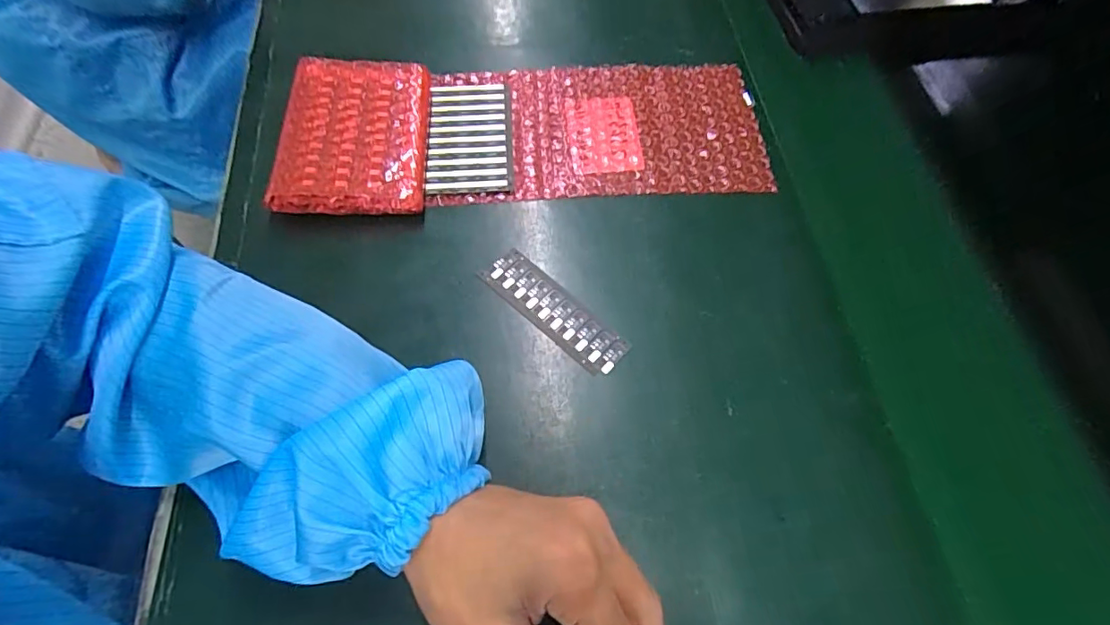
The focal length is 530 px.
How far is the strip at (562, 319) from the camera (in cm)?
32.2
